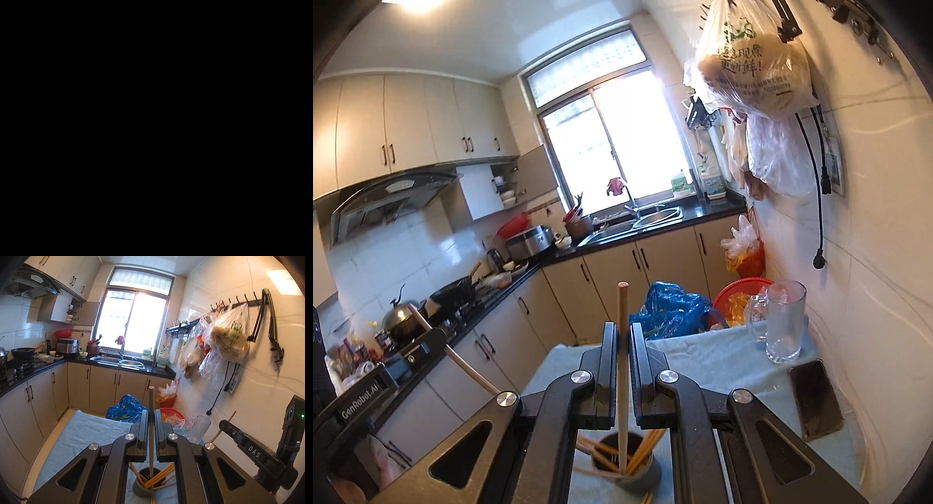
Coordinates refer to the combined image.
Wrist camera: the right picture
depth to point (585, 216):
191.4 centimetres.
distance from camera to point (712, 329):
73.8 centimetres.
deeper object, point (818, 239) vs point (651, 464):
Point (818, 239).
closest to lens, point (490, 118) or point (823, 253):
Point (823, 253).
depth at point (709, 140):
141.1 centimetres.
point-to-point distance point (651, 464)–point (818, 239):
63.5 centimetres.
